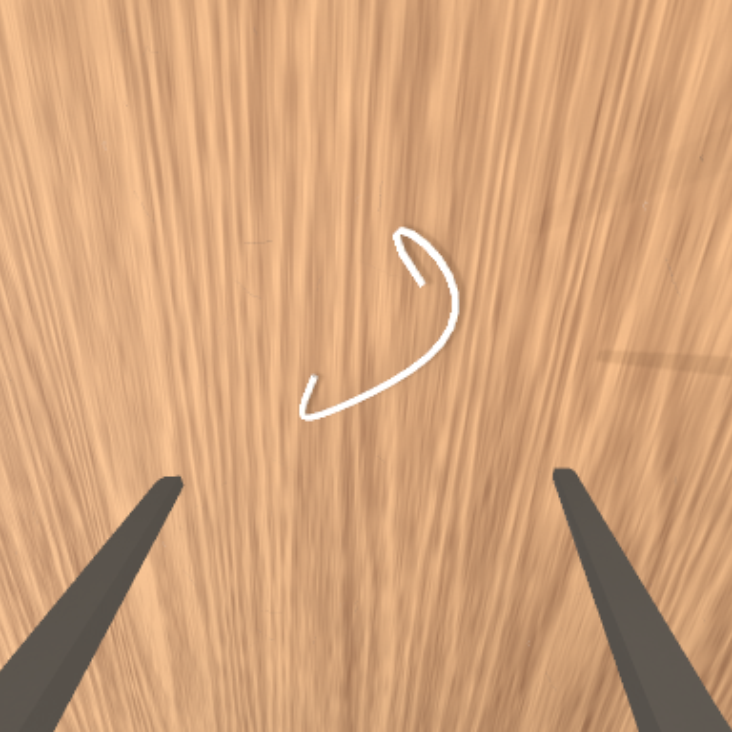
pixel (467,471) lateral offset from jaws: Right: 3.8 centimeters
pixel (645,71) lateral offset from jaws: Right: 9.0 centimeters
pixel (363,63) lateral offset from jaws: Left: 0.3 centimeters
pixel (645,71) depth along approach from the jaw tips: 7.7 centimeters
